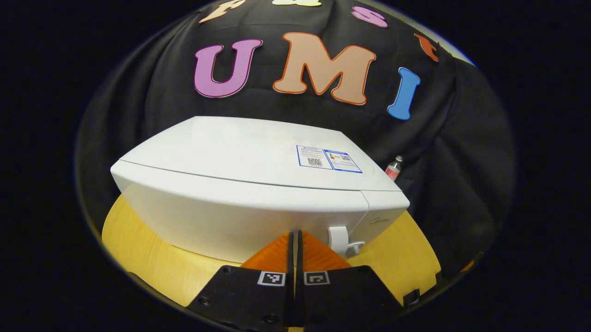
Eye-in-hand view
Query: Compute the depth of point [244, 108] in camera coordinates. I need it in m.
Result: 0.494 metres
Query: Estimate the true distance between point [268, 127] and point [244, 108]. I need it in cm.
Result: 31.9 centimetres
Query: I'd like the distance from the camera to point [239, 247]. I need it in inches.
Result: 6.1 inches
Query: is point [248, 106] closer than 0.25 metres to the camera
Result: no
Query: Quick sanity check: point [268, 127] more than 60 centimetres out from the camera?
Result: no
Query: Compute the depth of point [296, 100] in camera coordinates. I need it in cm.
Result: 47.1 centimetres
